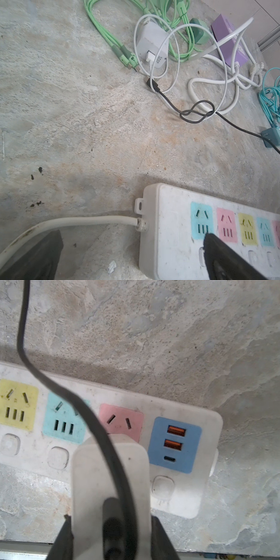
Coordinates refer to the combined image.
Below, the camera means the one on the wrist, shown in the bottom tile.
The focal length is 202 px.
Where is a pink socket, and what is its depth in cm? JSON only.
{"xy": [121, 419], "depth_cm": 15.3}
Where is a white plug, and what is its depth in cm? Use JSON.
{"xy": [91, 484], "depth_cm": 8.4}
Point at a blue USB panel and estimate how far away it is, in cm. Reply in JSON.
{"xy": [175, 443], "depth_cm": 15.0}
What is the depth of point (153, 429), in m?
0.150
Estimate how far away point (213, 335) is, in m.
0.167
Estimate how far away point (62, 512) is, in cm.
19.8
